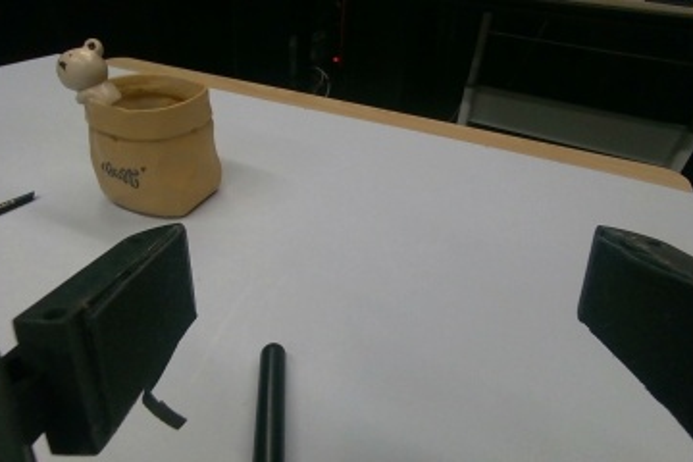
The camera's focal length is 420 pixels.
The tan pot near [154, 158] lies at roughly 0.26m from the camera.
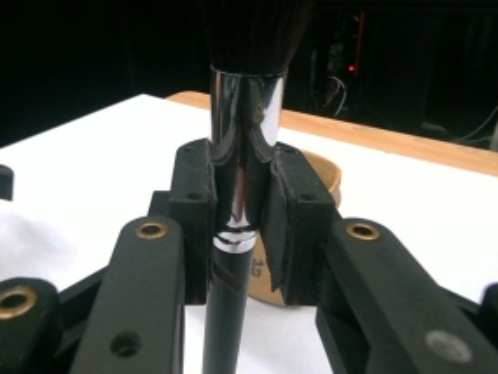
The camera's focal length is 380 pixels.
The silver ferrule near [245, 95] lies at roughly 0.08m from the camera.
